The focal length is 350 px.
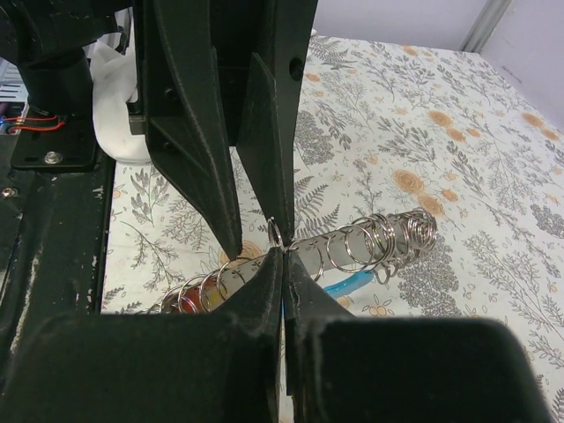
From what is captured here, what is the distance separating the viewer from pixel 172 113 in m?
0.166

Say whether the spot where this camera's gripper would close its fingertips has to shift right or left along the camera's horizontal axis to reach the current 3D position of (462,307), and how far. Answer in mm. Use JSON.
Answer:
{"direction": "right", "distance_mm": 170}

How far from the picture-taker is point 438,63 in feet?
2.204

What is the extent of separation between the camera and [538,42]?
2.107 ft

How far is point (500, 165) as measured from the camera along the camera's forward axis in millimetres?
491

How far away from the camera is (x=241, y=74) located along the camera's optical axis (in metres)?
0.171

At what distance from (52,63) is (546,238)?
1.864ft

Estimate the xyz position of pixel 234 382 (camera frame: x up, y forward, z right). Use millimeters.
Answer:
(-19, 39, -6)

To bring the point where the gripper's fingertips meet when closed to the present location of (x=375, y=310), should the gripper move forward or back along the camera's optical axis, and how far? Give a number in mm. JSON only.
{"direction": "forward", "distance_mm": 159}

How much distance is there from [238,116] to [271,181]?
0.165 ft

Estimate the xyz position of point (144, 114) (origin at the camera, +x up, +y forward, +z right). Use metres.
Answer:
(0.050, 0.170, -0.070)

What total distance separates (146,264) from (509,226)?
16.03 inches

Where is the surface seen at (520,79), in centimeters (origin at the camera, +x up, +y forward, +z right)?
(26.4, 66.2, 45.7)

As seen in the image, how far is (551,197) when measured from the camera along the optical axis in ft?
1.530

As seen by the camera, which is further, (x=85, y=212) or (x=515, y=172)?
(x=515, y=172)

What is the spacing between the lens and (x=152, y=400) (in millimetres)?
30

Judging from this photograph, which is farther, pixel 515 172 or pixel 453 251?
pixel 515 172

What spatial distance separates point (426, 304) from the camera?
0.322m

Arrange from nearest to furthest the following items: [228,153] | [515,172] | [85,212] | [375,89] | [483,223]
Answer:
[228,153], [85,212], [483,223], [515,172], [375,89]

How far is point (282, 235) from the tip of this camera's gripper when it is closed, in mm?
13

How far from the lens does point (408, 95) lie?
1.853 ft

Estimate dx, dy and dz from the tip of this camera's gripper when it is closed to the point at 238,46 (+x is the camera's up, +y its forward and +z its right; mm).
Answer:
(97, 10, -21)

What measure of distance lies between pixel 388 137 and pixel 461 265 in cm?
20.5

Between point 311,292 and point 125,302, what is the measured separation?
0.729 feet

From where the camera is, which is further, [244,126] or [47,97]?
[47,97]

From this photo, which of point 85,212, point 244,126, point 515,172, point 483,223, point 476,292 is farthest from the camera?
point 515,172

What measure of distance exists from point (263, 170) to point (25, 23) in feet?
0.855
